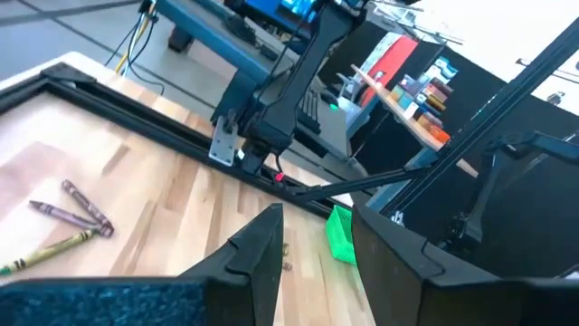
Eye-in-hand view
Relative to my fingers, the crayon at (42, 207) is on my left.
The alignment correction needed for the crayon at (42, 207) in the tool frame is 29.9 centimetres to the left and 10.4 centimetres down.
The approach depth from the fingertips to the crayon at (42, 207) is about 20.1 centimetres.
